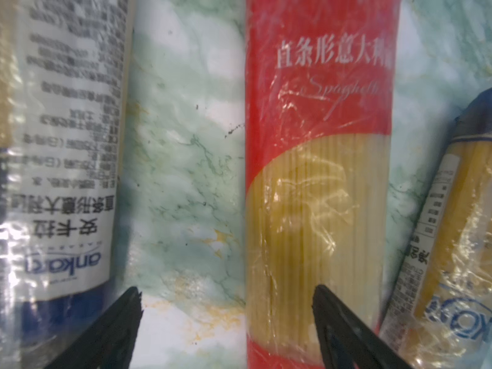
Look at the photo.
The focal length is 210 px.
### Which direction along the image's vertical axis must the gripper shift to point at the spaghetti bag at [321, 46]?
up

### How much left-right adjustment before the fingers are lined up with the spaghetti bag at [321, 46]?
4.5 cm to the right

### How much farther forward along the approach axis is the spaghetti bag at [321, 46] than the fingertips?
4.8 cm

